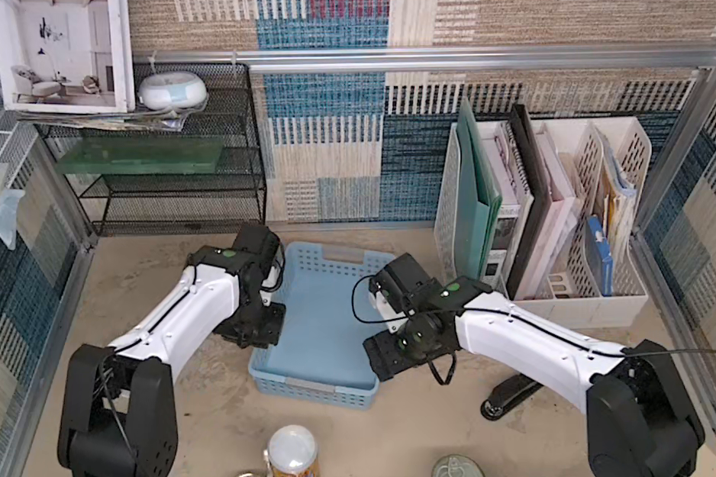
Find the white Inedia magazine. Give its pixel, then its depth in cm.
(63, 24), 79.4 cm
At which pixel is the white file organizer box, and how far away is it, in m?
(559, 203), 0.837 m
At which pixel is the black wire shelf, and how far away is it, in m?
(188, 159), 1.019 m
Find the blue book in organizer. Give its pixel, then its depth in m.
(595, 226), 0.976 m
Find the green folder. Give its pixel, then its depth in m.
(478, 202), 0.830 m
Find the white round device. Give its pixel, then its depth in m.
(164, 90), 0.871 m
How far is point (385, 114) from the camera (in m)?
1.07
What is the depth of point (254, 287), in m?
0.73
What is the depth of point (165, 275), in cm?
115.7
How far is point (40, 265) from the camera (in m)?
1.10
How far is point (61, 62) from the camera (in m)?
0.81
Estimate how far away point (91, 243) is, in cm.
122.7
